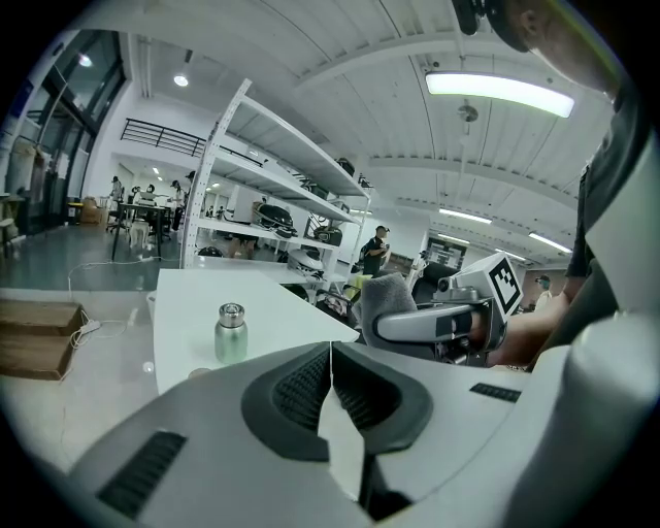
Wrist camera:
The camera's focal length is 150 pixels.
Q1. Along the viewing direction, how far away is the small bottle @ [229, 333] (metres)? Tell me briefly.
A1. Close to 0.27 m.

Q2. Along the viewing direction, how far away is point [217, 340] (metres)? Tell me briefly.
A2. Close to 0.27 m.

Q3. Along the viewing direction, how far away is point [334, 216] (metres)? Tell me briefly.
A3. Close to 2.04 m.

Q4. Along the viewing direction, how far away is point [237, 299] (metres)? Tell me briefly.
A4. Close to 0.58 m.

Q5. Along the viewing direction, how far away is point [236, 260] (metres)? Tell me briefly.
A5. Close to 1.47 m.

Q6. Along the viewing direction, how far away is point [287, 212] (metres)? Tell me briefly.
A6. Close to 1.42 m.

Q7. Roughly how far is point [334, 216] from the small bottle @ [229, 333] in the actual scene (metres)? Answer in a sentence.
A7. I get 1.97 m.

